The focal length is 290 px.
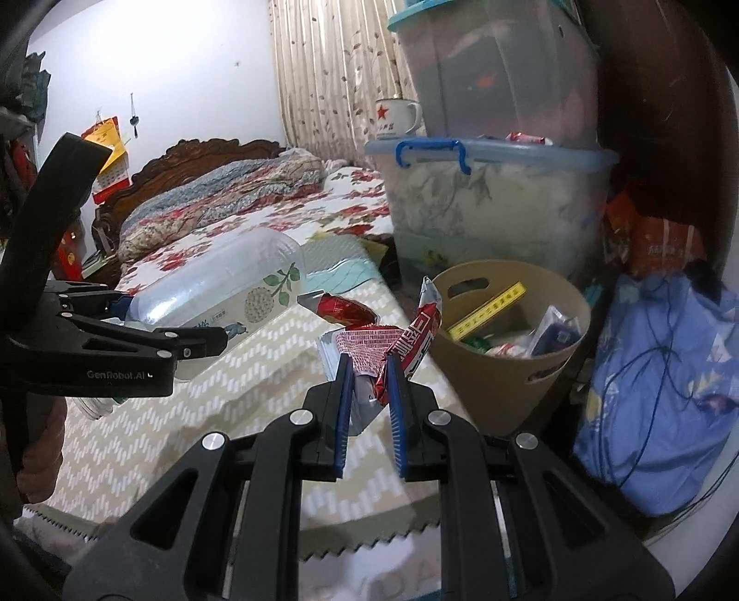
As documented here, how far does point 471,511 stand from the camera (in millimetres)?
42

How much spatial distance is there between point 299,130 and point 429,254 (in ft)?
6.711

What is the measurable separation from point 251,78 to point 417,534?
285.7 cm

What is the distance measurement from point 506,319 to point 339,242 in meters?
0.331

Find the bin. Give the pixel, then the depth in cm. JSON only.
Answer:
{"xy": [513, 333], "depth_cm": 40.0}

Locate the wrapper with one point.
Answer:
(393, 347)

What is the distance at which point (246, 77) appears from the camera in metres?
1.767

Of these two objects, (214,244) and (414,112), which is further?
(214,244)

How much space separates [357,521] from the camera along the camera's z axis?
131 millimetres

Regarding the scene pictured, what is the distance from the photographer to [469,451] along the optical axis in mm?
59

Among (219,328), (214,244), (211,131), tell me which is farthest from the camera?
(211,131)

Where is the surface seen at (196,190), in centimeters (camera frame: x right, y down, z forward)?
(-124.5, -77.0, 167.0)

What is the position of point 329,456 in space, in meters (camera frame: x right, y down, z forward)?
(-0.010, 0.040, 0.063)

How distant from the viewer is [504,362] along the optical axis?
0.242 meters

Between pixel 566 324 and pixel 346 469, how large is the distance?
281mm

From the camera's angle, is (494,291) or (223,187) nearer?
(494,291)

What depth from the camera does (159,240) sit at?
3.763 feet

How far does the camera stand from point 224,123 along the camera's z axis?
185.9cm

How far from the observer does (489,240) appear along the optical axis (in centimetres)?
43.2

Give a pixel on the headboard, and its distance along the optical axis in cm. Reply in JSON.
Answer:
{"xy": [184, 156], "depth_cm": 173.4}
